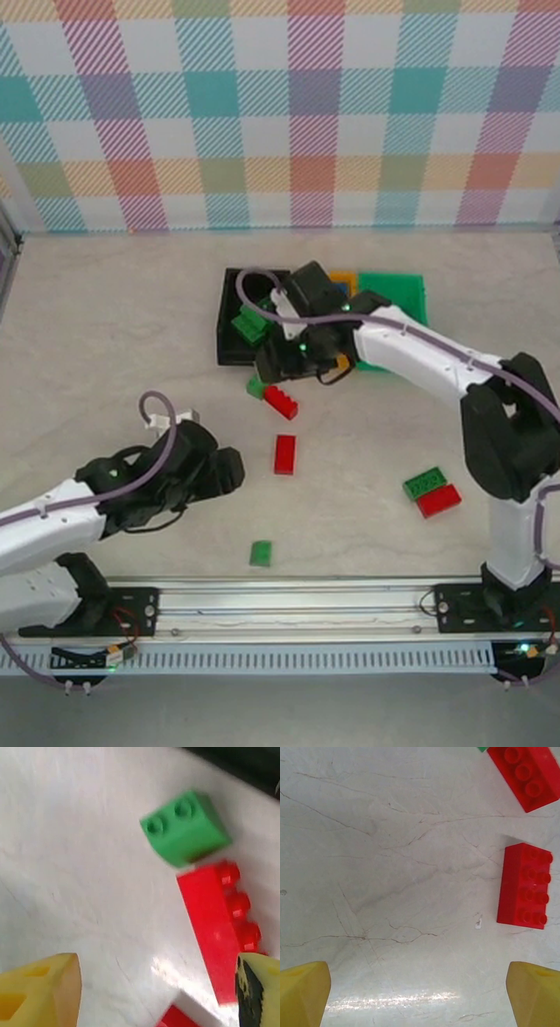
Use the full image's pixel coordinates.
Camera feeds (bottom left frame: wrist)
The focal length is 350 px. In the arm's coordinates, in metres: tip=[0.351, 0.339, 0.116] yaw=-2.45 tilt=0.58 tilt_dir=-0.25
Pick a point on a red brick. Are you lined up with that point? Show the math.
Red brick: at (220, 924)
Going straight down, the gripper lands at: (211, 917)
Offset right in the picture ≈ 0.004 m
Offset up in the picture ≈ -0.002 m
Picture right, in the arm's axes = (cos(yaw), sin(yaw)) = (cos(-2.45), sin(-2.45)) = (-0.770, -0.638)
Picture up, in the arm's axes = (-sin(yaw), cos(yaw)) = (0.638, -0.770)
Move = offset right * picture right + offset up * picture up = 0.004 * (-0.770, -0.638) + (-0.002) * (0.638, -0.770) = (-0.004, -0.001) m
Target = tip + move = (0.351, 0.339) + (-0.004, -0.001) = (0.347, 0.338) m
Length of the move = sqrt((-0.004)^2 + (-0.001)^2) = 0.004 m
Lined up (within 0.02 m)? 0.004 < 0.02, so yes
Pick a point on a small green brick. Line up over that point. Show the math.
Small green brick: at (185, 827)
Going straight down, the gripper lands at: (211, 917)
Offset right in the picture ≈ -0.011 m
Offset up in the picture ≈ 0.042 m
Picture right, in the arm's axes = (cos(yaw), sin(yaw)) = (cos(-2.45), sin(-2.45)) = (-0.770, -0.638)
Picture up, in the arm's axes = (-sin(yaw), cos(yaw)) = (0.638, -0.770)
Move = offset right * picture right + offset up * picture up = -0.011 * (-0.770, -0.638) + 0.042 * (0.638, -0.770) = (0.035, -0.025) m
Target = tip + move = (0.351, 0.339) + (0.035, -0.025) = (0.386, 0.314) m
Length of the move = sqrt(0.035^2 + (-0.025)^2) = 0.043 m
Already lined up (within 0.02 m)? 0.043 >= 0.02, so no
